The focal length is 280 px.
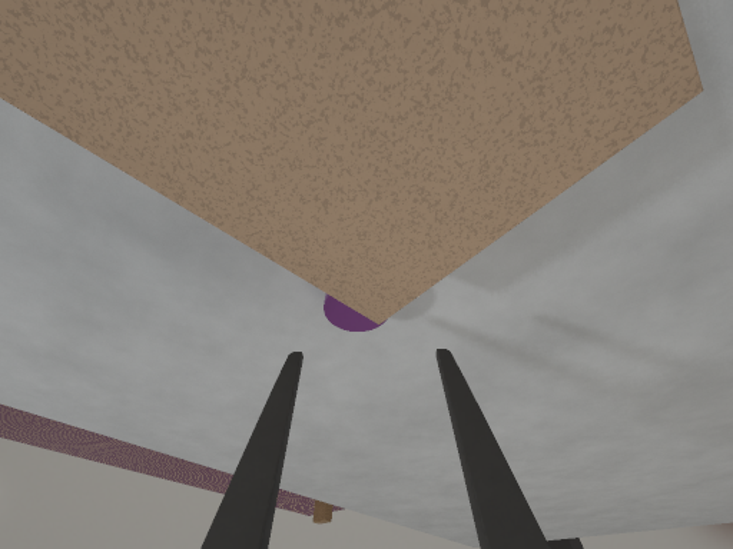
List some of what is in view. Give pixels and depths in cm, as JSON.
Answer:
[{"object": "box", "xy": [351, 116], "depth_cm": 7.0}]

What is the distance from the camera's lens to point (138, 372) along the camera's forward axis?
0.835 feet

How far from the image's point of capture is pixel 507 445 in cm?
37.0

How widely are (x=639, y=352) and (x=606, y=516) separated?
735 millimetres

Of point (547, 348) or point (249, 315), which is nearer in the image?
point (249, 315)

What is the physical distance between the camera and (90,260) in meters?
0.174

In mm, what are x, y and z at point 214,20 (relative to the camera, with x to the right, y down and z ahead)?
(-33, -54, 59)

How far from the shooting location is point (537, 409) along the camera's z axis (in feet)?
1.001

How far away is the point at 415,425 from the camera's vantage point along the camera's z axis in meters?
0.329

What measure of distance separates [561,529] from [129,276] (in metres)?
1.135

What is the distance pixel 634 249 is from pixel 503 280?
78 millimetres

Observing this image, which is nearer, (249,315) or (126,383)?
(249,315)

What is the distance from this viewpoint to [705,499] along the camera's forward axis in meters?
0.556

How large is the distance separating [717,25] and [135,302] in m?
0.334

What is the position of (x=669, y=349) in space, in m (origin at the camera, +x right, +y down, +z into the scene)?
(0.259, 0.064, 0.236)

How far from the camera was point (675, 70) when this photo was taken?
0.065 meters

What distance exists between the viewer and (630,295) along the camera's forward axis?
19.5 cm

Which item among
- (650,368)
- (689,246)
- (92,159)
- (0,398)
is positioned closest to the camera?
(92,159)
